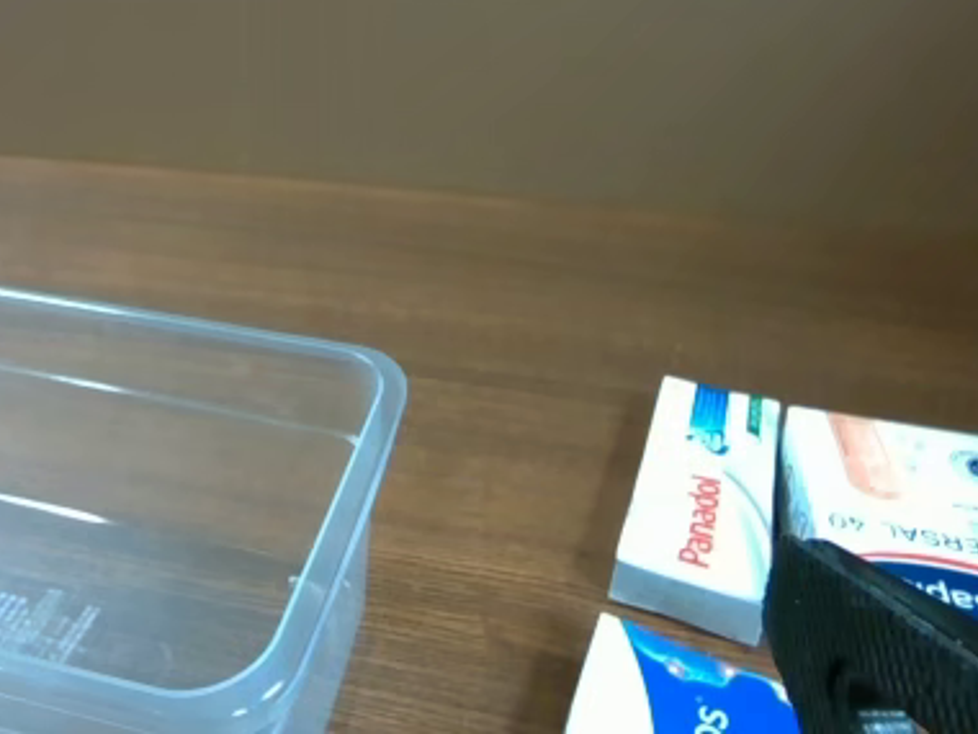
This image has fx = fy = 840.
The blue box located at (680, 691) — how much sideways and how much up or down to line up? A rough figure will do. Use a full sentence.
Aiming the tool tip at the blue box located at (680, 691) without moving forward requires 84mm right and 139mm down.
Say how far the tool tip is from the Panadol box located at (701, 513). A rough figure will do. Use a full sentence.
Right now, the Panadol box located at (701, 513) is 247mm from the gripper tips.
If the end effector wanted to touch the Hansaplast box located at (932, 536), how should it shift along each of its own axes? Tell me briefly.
The gripper should go 185mm right, 129mm down and 148mm forward.
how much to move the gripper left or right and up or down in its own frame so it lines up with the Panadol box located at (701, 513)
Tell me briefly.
It's 114mm right and 138mm down in the gripper's frame.
